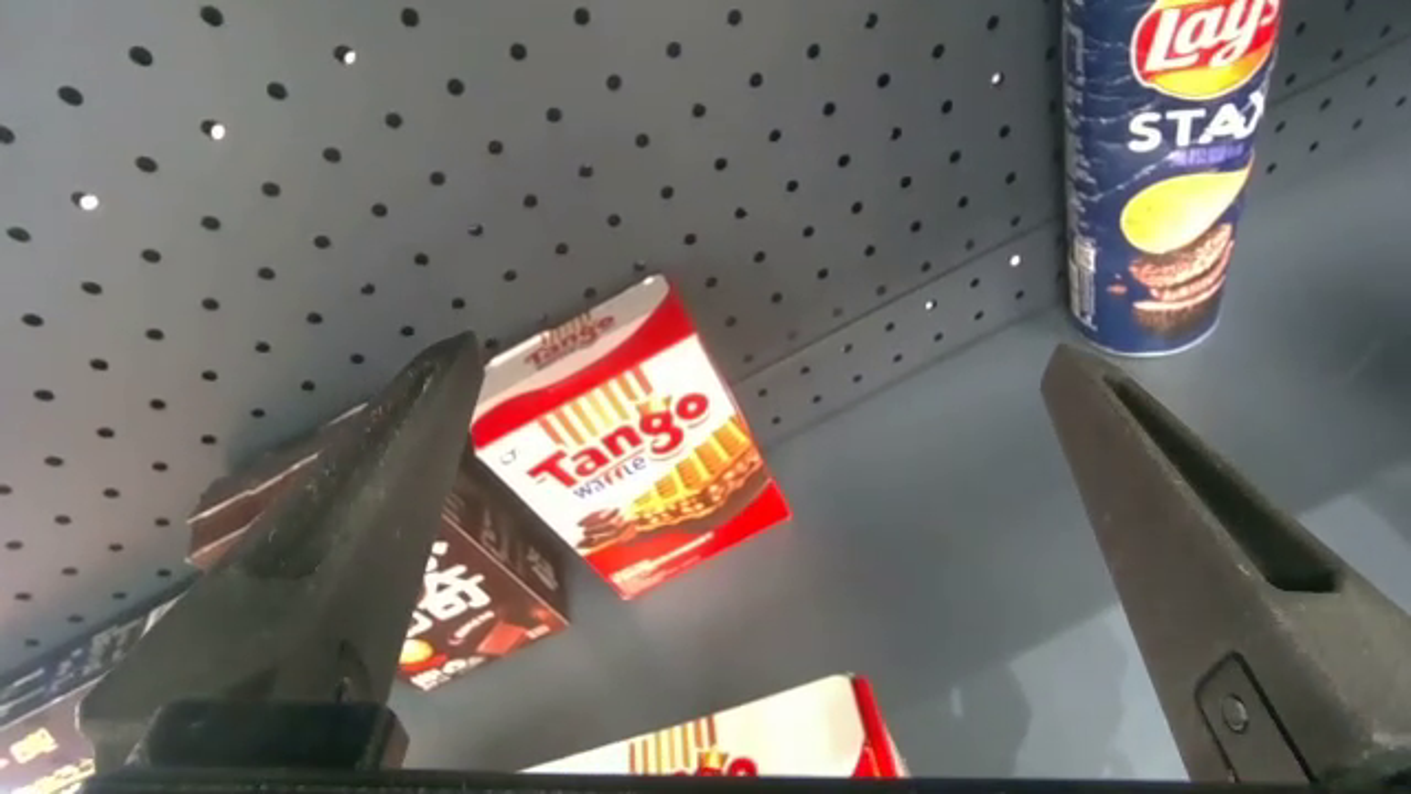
1. 71 millimetres: is the red wafer box near (629, 453) wider than that? Return JSON.
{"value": true}
